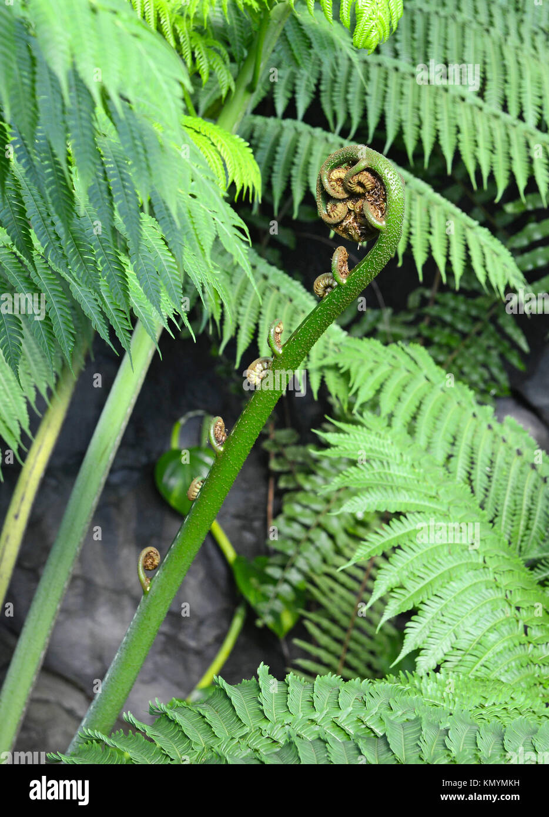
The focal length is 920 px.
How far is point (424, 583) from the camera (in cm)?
88.7
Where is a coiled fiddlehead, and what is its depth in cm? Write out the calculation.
Location: (247, 439)
Edges: (71, 750), (394, 170)
Apparent size = sqrt((394 - 71)^2 + (750 - 170)^2) = 664 px
True size ≈ 48.0 cm
Distance = focal length * true size / apparent size = 920 * 48.0 / 664 = 66.5 cm
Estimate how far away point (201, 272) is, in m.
0.674
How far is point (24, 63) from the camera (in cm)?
49.0
